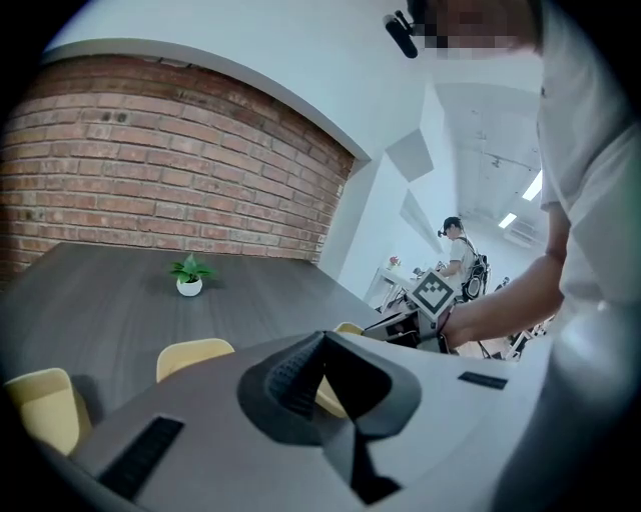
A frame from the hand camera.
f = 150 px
Work out how far the surface at (409, 366) is from the camera's viewpoint. Answer in inches. Round it. Just the number.
=> 2
Work out how far the surface at (314, 188) is from the camera's viewpoint. Answer in inches. Round it. Just the number.
=> 29
Work out how far the surface at (444, 282) is from the camera's viewpoint. Answer in inches. Round it. Just the number.
=> 8
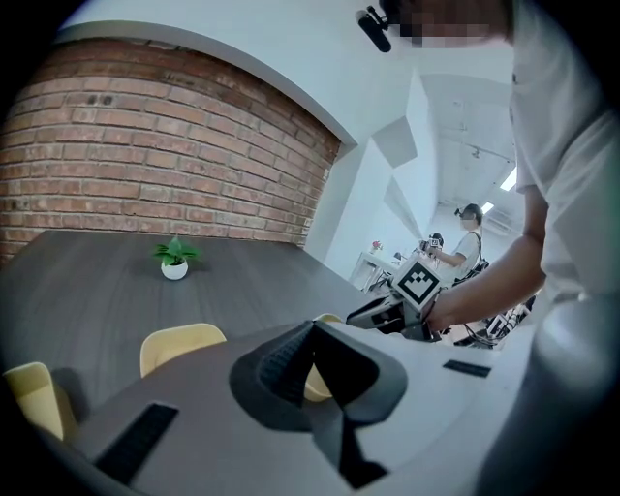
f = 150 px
Work out how far the surface at (365, 152) is from the camera's viewpoint. Answer in inches. Round it. Just the number.
=> 26
Work out how far the surface at (230, 286) is from the camera's viewpoint. Answer in inches. Round it. Just the number.
=> 13
Work out how far the surface at (434, 302) is from the camera's viewpoint. Answer in inches. Round it. Just the number.
=> 7
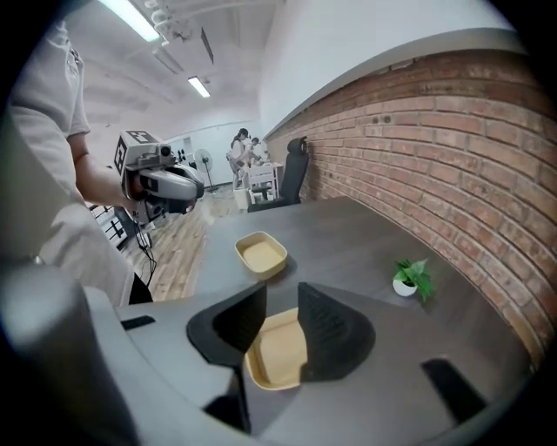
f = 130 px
Work out how far the surface at (388, 292) is from the camera's viewpoint. Answer in inches. Round it. Just the number.
=> 10
Work out how far the surface at (310, 148) is from the camera's viewpoint. Answer in inches. Round it. Just the number.
=> 48
Work out how far the surface at (305, 272) is from the camera's viewpoint. Answer in inches. Round it. Just the number.
=> 14
